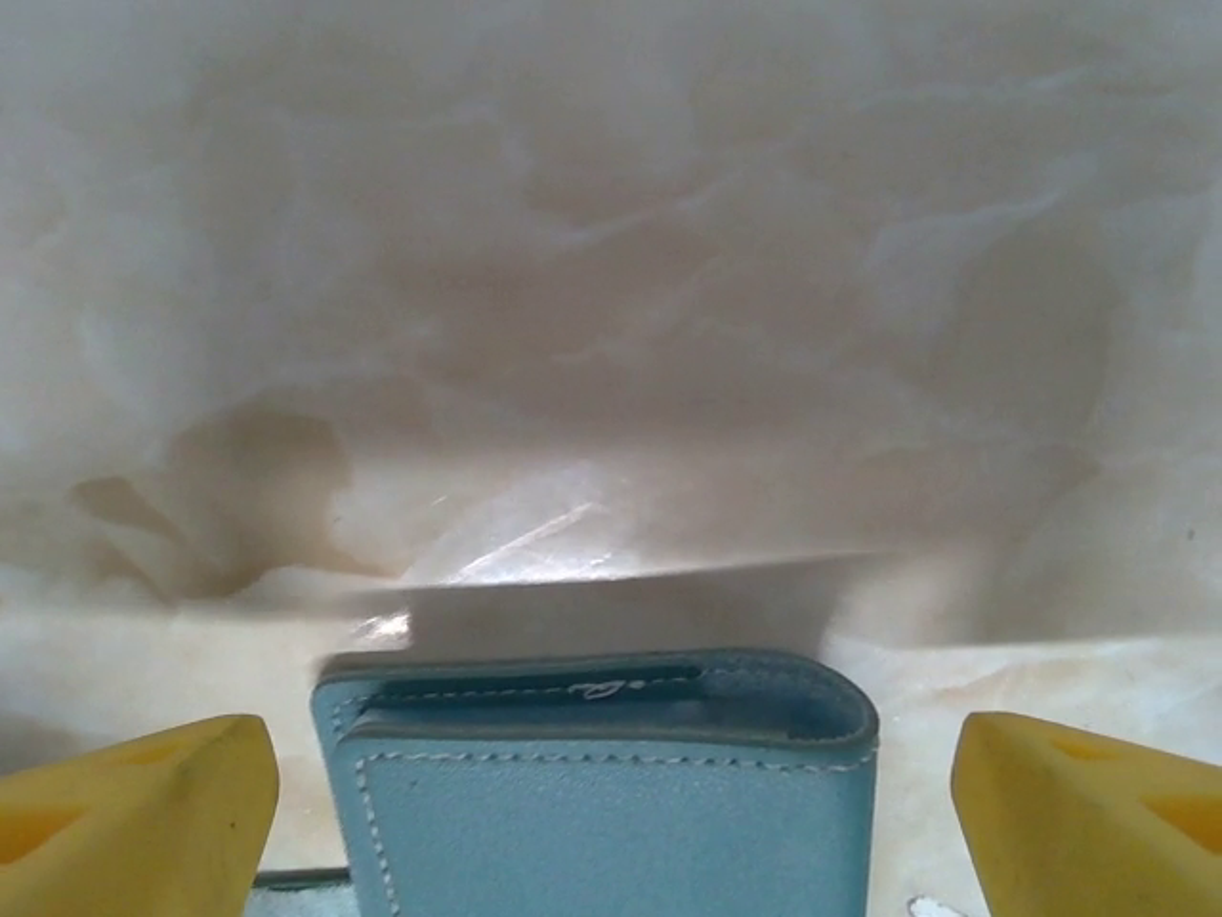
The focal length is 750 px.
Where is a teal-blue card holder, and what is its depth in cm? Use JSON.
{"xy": [669, 784], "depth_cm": 10.1}
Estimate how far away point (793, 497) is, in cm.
9.9
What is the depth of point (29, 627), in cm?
11.2
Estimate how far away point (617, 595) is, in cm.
10.6
